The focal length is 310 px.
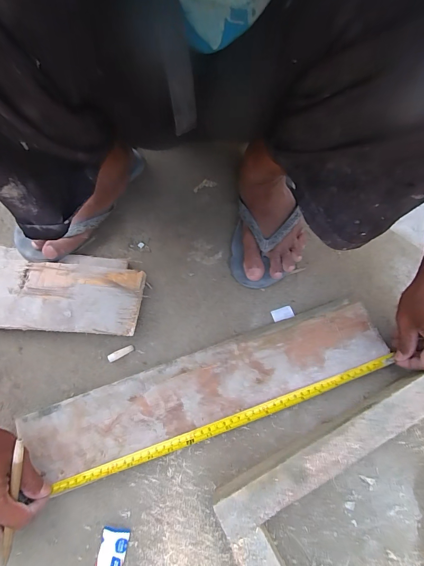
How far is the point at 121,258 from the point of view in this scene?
0.48 metres

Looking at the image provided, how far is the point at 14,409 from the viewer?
1.358 ft

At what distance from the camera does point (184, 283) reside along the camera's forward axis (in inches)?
18.73

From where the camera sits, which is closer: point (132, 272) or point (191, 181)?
point (132, 272)

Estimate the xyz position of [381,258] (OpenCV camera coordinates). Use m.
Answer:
(0.271, -0.038, 0.487)

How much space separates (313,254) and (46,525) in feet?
1.66

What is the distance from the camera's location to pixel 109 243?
1.633ft

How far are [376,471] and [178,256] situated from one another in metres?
0.39

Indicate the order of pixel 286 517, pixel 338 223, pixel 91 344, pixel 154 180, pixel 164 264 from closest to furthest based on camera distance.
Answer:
pixel 338 223 < pixel 286 517 < pixel 91 344 < pixel 164 264 < pixel 154 180

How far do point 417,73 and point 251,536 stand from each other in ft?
1.32

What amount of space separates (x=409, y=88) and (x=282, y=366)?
1.109 ft

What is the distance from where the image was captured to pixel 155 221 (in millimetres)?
510

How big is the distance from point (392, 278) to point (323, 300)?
122mm

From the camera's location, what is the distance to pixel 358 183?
265mm

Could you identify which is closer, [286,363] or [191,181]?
[286,363]

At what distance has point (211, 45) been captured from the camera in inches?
11.17

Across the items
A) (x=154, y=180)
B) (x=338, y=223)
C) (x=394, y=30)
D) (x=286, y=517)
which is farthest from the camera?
(x=154, y=180)

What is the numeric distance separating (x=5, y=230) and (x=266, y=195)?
42.7cm

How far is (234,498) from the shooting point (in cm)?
32.3

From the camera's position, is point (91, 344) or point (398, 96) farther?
point (91, 344)

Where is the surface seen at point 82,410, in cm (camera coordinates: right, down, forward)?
(-16.8, 16.6, 39.8)

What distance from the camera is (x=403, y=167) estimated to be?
0.711 ft

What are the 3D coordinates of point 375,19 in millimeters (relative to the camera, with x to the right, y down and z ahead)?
(82, -132, 153)
